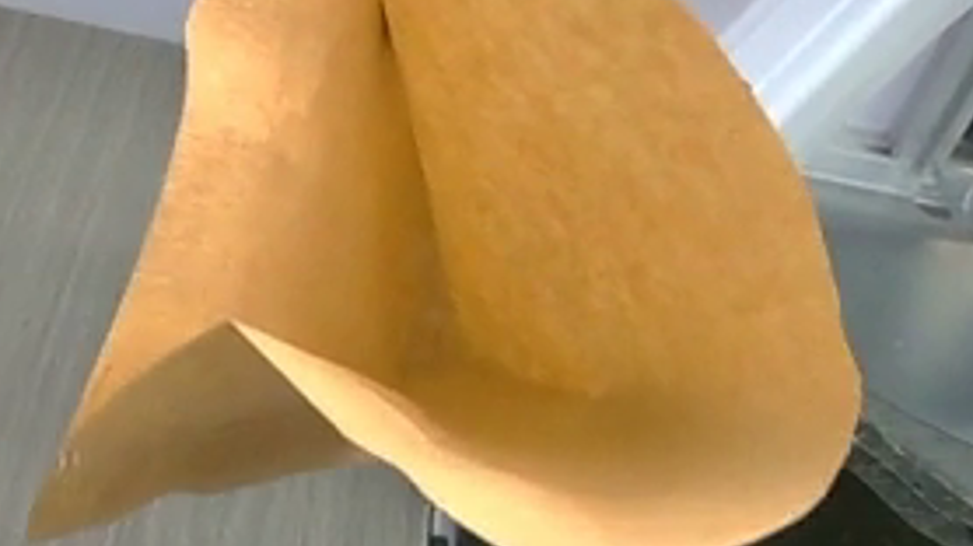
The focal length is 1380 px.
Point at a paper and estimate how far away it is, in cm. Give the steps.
Pixel: (488, 243)
Edges: (191, 70), (832, 273)
Size in the image = √((832 − 191)² + (273 − 70)²) = 672 px
True size ≈ 5.2 cm
Depth = focal length × true size ÷ size in the image = 1380 × 5.2 ÷ 672 = 10.7 cm
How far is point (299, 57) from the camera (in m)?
0.12
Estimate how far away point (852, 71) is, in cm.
49.8
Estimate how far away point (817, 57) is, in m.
0.50
